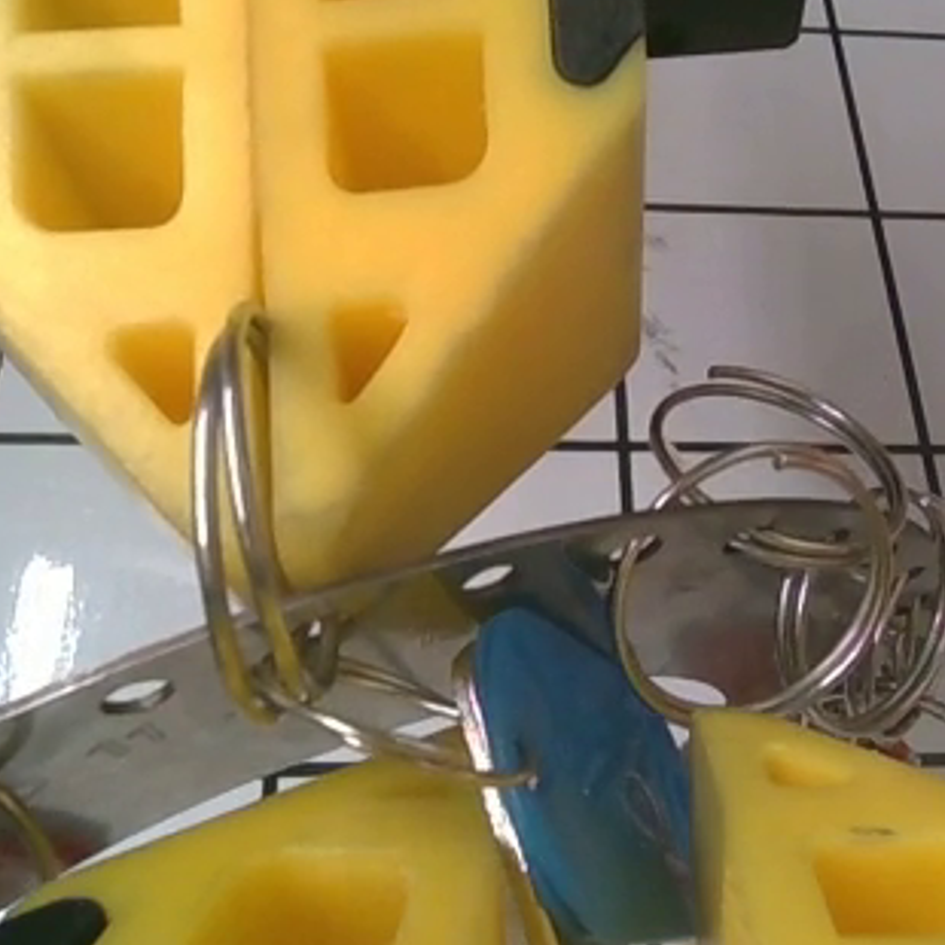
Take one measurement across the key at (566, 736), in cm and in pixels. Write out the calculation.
Real size ≈ 2.5 cm
Edge pixels: (523, 607), (634, 939)
Size in pixels = √((634 − 523)² + (939 − 607)²) = 350 px
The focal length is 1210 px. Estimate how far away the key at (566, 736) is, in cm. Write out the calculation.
Depth = focal length × real size ÷ size in pixels = 1210 × 2.5 ÷ 350 = 8.6 cm
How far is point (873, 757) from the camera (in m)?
0.081
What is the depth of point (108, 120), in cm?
7.8
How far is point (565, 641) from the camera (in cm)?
9.2
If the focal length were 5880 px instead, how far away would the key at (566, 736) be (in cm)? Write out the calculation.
Depth = focal length × real size ÷ size in pixels = 5880 × 2.5 ÷ 350 = 42.0 cm
